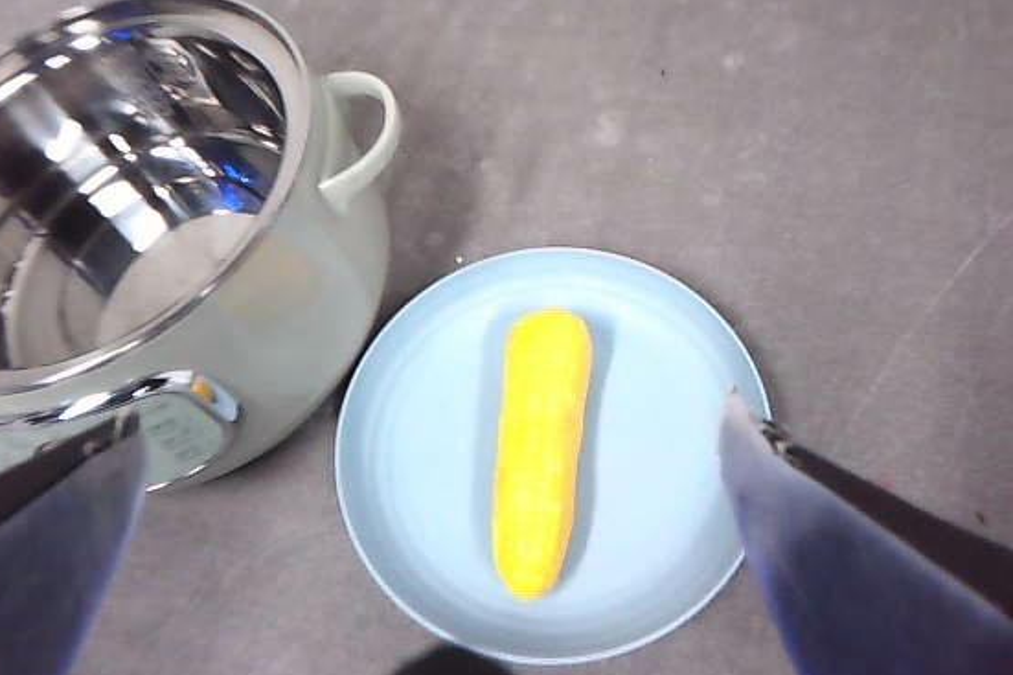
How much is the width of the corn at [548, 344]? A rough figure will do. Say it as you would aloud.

Four centimetres

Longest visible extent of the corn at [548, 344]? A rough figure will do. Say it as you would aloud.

Thirteen centimetres

